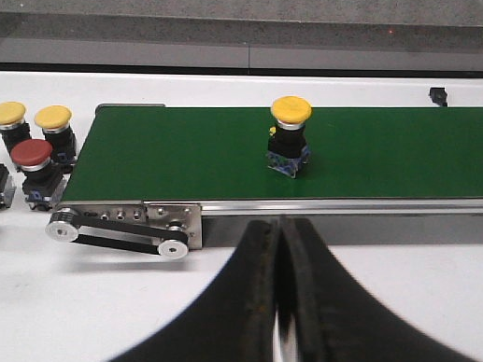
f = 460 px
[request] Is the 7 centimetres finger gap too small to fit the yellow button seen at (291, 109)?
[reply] no
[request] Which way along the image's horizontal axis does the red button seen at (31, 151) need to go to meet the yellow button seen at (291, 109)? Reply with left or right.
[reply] right
